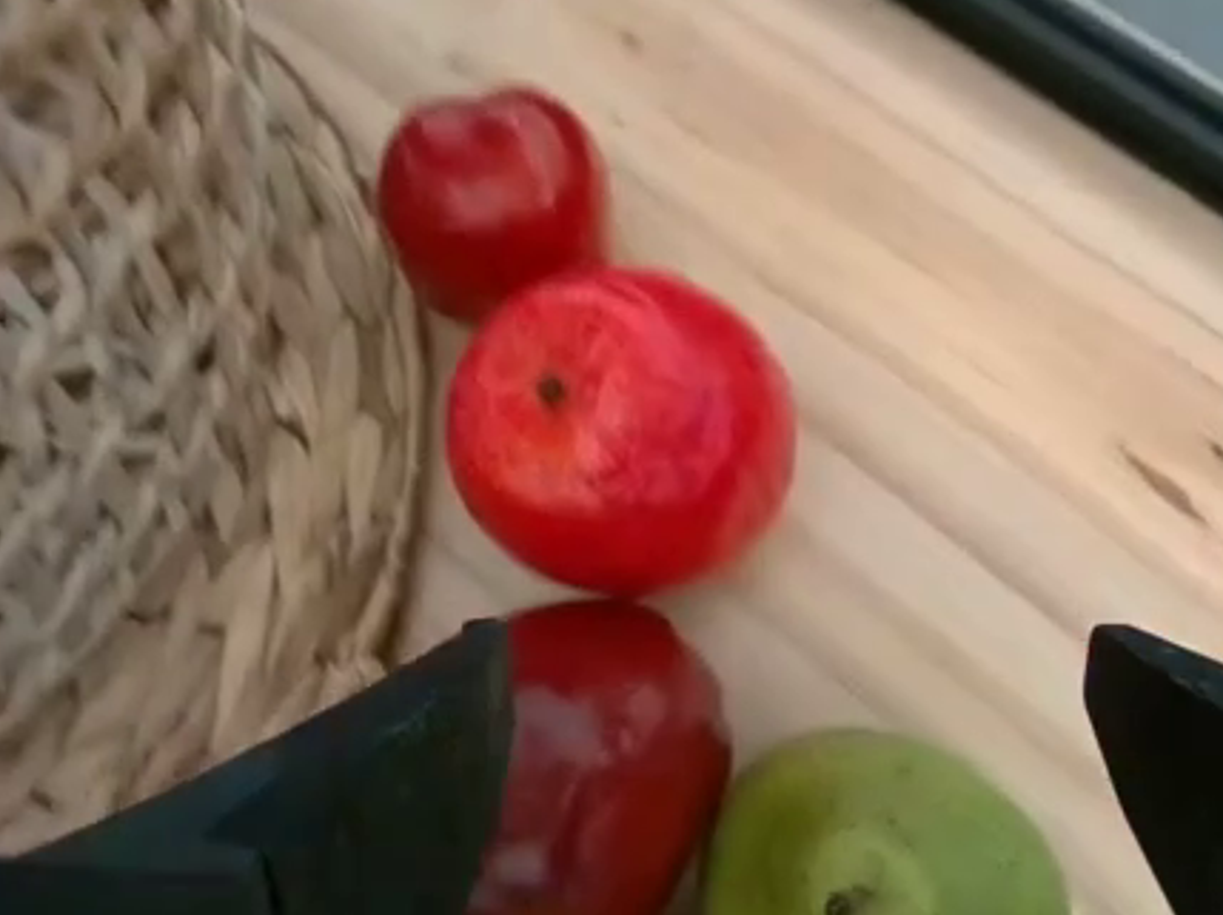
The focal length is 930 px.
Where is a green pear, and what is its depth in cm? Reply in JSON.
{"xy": [885, 879], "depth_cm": 15.9}
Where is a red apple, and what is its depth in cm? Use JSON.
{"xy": [617, 426], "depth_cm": 19.1}
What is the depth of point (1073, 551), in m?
0.25
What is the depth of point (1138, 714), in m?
0.10
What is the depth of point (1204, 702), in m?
0.09
